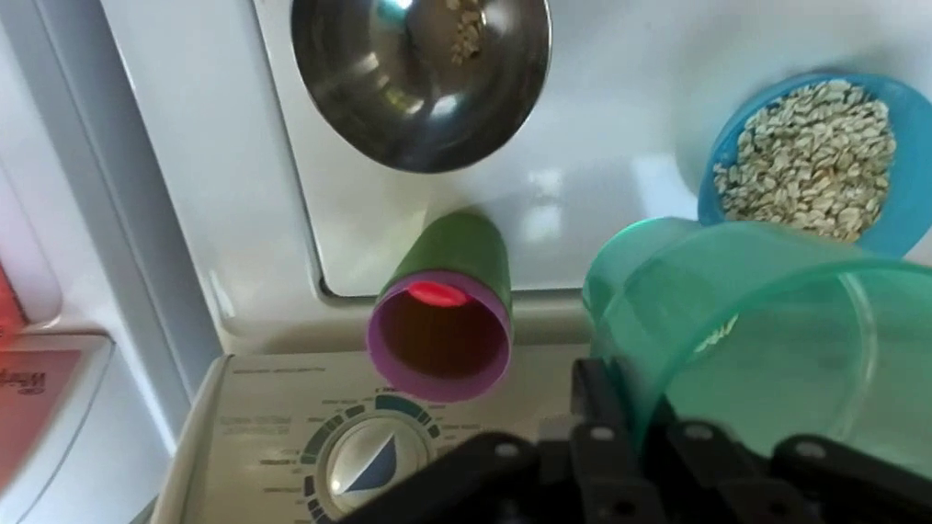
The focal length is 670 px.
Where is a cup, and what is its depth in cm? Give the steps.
Position in the image: (440, 320)
Edge pixels: (439, 219), (439, 402)
Apparent size = 402 - 219 = 183 px
True size: about 10.9 cm
Distance = focal length * true size / apparent size = 670 * 10.9 / 183 = 39.9 cm
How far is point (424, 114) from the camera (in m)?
0.345
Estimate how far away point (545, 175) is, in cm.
40.1
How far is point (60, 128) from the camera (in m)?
0.434
